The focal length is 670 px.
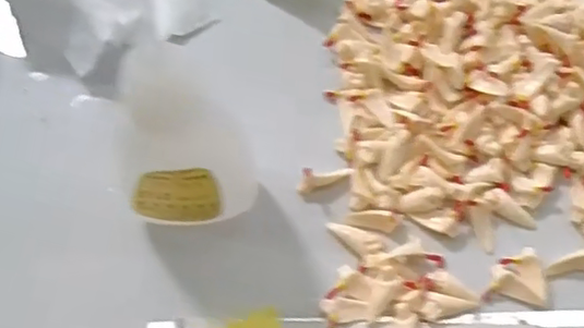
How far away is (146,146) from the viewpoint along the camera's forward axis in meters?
0.149

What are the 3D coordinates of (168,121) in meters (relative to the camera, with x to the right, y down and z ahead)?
(-0.025, -0.009, 0.144)

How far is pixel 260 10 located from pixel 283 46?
0.014 m

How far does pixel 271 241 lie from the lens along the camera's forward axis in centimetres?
18.9

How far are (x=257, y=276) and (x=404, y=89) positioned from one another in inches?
2.84

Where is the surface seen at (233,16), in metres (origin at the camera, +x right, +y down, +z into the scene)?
(-0.018, -0.047, 0.218)

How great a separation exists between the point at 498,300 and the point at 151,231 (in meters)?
0.098

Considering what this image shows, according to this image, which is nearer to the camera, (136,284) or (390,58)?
(136,284)

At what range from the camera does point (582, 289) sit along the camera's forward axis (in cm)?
18.1

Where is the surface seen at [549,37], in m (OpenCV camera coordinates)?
(0.081, -0.040, 0.204)

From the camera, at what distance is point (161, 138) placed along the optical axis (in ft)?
0.483

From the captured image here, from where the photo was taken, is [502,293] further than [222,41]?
No

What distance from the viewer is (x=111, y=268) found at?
186 millimetres

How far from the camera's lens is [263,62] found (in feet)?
0.717

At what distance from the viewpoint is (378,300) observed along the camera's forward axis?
175 mm

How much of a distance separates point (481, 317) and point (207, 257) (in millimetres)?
77

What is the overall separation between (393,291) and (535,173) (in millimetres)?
58

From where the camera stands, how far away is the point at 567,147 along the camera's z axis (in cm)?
19.2

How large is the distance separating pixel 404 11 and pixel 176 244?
102 millimetres

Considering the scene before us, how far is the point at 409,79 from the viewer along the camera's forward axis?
0.668 feet
